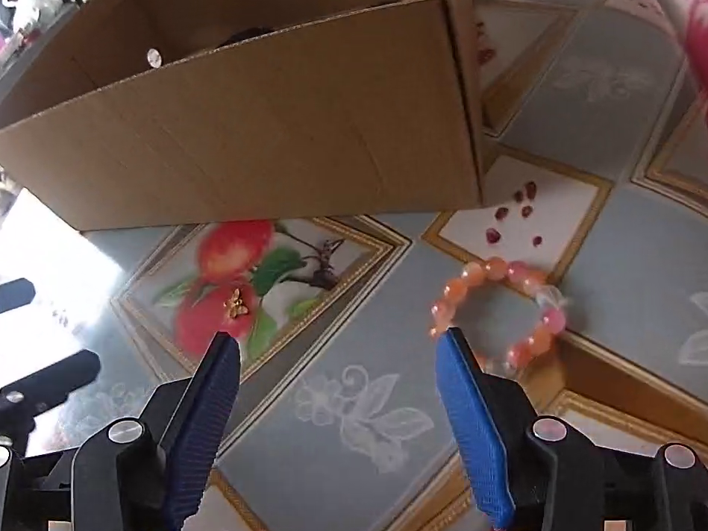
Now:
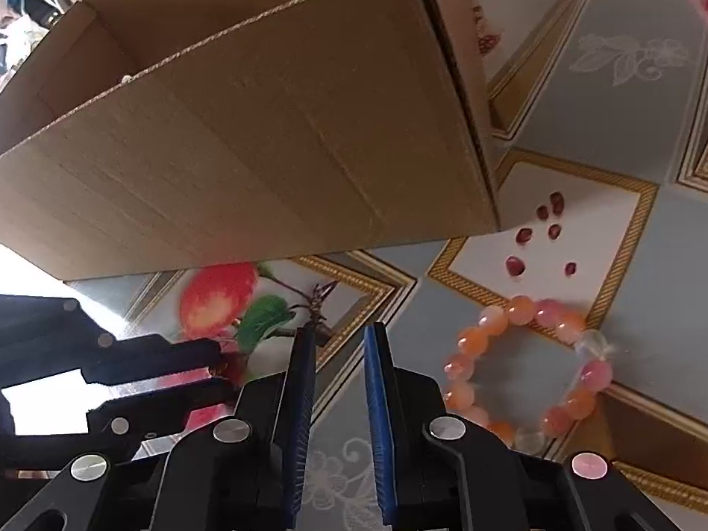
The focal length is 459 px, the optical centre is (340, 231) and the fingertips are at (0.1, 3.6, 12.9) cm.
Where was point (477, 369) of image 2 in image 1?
[457, 311]
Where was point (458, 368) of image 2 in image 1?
[442, 310]
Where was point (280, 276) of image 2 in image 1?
[295, 232]
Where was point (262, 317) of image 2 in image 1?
[276, 265]
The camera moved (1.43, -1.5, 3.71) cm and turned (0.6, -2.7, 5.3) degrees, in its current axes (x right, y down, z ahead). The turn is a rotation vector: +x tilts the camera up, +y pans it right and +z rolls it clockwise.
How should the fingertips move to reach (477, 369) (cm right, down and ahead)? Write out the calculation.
Match in image 1: (457, 311)
Lens distortion: too large to triangulate
Depth ≈ 14.0 cm
Right of the camera ≈ 4.5 cm
Down from the camera ≈ 4.5 cm
Offset = (right, down, depth) - fingertips = (4.5, 4.5, 14.0) - (0.1, 3.6, 12.9) = (4.4, 0.9, 1.1) cm
Between the fingers? maybe
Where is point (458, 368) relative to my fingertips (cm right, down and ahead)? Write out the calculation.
Match in image 1: (442, 310)
Lens distortion: too large to triangulate
Depth ≈ 13.7 cm
Right of the camera ≈ 3.7 cm
Down from the camera ≈ 4.3 cm
Offset = (right, down, depth) - fingertips = (3.7, 4.3, 13.7) - (0.1, 3.6, 12.9) = (3.6, 0.7, 0.8) cm
Between the fingers? maybe
